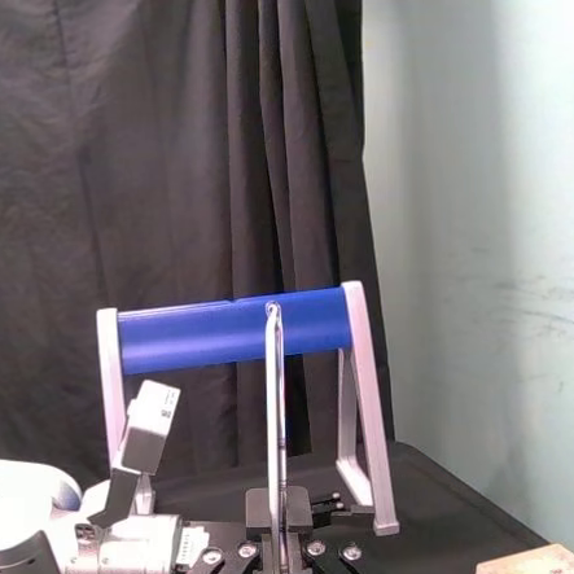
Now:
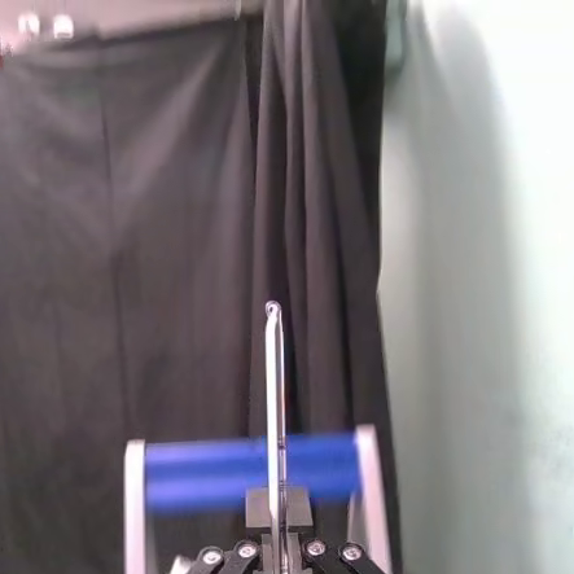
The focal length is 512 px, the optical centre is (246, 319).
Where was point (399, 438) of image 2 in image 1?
[387, 327]
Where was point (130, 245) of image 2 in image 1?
[95, 136]
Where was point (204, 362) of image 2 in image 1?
[183, 256]
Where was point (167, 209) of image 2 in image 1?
[132, 93]
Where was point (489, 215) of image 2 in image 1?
[480, 69]
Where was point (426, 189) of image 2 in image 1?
[412, 53]
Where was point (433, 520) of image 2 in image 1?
[422, 402]
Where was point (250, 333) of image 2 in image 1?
[230, 220]
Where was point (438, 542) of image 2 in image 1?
[427, 422]
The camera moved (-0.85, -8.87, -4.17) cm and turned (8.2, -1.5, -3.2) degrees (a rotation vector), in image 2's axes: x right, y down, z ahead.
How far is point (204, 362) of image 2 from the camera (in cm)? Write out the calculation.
In image 1: (183, 256)
Lens distortion: small
Without the rotation = (183, 256) rotated by (-8.2, 1.5, 3.2) degrees = (199, 327)
Parallax in y = 327 − 362 = -35 px
Pixels from centre = 327 − 319 = 8 px
Depth = (focal length × move down − pixels from centre × move ahead) ÷ parallax = (512 × (-8.87) − 8 × (-4.17)) ÷ (-35) = (-4541.44 − (-33.36)) ÷ (-35) = -4508.08 ÷ (-35) = 128.8 cm
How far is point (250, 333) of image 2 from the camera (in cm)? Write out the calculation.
In image 1: (230, 220)
Lens distortion: small
Without the rotation = (230, 220) rotated by (-8.2, 1.5, 3.2) degrees = (247, 294)
Parallax in y = 294 − 333 = -39 px
Pixels from centre = 294 − 319 = -25 px
Depth = (focal length × move down − pixels from centre × move ahead) ÷ parallax = (512 × (-8.87) − (-25) × (-4.17)) ÷ (-39) = (-4541.44 − 104.25) ÷ (-39) = -4645.69 ÷ (-39) = 119.1 cm
